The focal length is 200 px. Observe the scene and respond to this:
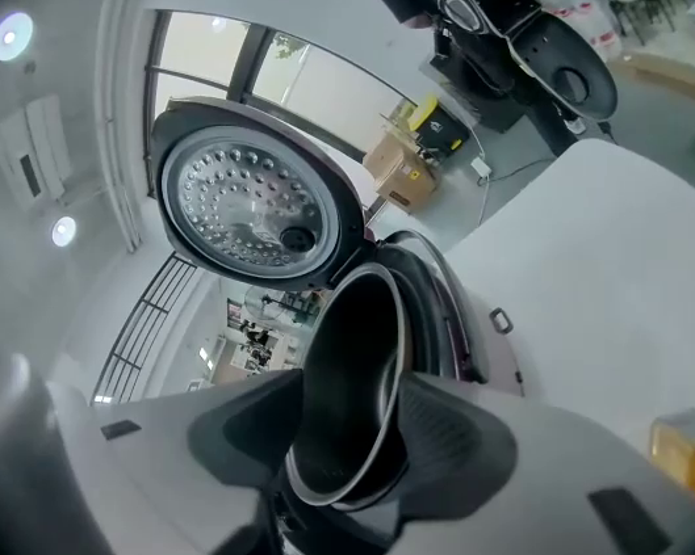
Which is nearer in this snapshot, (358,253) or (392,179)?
(358,253)

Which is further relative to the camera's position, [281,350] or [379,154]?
[379,154]

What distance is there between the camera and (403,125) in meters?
2.031

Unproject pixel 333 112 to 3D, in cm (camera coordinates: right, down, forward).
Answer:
(-19.3, -206.6, 204.4)

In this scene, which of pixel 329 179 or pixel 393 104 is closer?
pixel 329 179

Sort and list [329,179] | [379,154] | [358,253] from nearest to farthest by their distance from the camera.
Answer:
[329,179], [358,253], [379,154]

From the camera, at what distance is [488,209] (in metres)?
1.145

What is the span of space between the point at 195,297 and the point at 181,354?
1.317 m

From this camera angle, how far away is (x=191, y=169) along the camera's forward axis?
0.500ft

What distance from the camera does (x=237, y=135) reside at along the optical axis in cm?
13.2

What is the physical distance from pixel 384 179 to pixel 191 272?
468.1 cm

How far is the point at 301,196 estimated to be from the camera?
0.181 m

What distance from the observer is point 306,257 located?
0.270 metres

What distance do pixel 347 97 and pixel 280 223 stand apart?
2.663 metres

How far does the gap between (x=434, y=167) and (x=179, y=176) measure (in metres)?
2.500

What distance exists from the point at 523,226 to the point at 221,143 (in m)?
0.392

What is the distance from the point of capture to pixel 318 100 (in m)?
1.940

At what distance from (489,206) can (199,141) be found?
60.88 inches

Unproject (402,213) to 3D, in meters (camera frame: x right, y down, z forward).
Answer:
(0.682, -0.800, 2.335)

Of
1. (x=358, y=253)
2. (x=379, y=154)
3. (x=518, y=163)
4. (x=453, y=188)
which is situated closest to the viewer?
(x=358, y=253)

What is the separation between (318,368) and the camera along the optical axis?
0.910 ft

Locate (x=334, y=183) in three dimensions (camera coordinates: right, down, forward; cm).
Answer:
(-1.3, -9.2, 18.1)

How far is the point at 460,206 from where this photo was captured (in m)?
1.430
